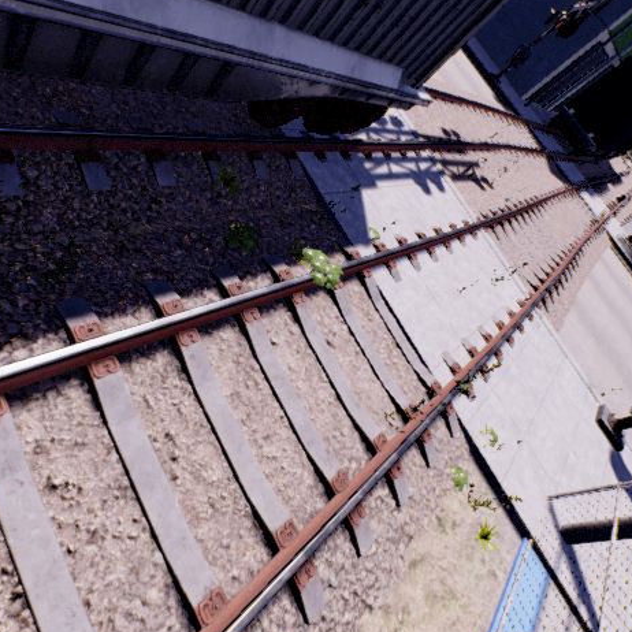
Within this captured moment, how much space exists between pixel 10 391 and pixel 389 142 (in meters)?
7.76

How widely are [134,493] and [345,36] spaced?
16.5ft

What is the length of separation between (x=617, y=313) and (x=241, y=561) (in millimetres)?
16867

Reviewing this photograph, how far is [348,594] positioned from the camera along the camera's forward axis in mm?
3986

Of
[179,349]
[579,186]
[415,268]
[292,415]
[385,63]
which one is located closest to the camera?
[179,349]

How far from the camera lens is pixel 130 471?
3.14 m

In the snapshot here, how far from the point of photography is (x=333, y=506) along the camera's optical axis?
4038 millimetres

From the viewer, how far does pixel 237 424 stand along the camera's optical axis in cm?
386

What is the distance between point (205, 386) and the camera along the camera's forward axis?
3810 millimetres

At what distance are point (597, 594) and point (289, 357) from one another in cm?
540

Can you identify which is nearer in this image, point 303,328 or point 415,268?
point 303,328

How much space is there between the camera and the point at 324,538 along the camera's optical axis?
3671mm

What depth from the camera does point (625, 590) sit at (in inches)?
272

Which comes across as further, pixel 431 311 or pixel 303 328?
pixel 431 311

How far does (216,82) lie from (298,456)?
12.3ft

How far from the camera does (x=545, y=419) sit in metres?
7.79

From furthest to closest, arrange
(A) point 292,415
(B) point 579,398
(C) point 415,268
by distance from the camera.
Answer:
(B) point 579,398 > (C) point 415,268 > (A) point 292,415

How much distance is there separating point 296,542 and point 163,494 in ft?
3.78

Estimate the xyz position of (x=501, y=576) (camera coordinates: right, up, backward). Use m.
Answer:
(2.12, -2.97, -5.48)

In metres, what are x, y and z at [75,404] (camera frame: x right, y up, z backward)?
(-1.72, -0.62, -3.12)

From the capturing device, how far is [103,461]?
10.2 ft

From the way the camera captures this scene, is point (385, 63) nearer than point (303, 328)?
No

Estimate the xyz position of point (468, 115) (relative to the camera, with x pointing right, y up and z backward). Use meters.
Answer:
(5.56, 7.38, -15.70)
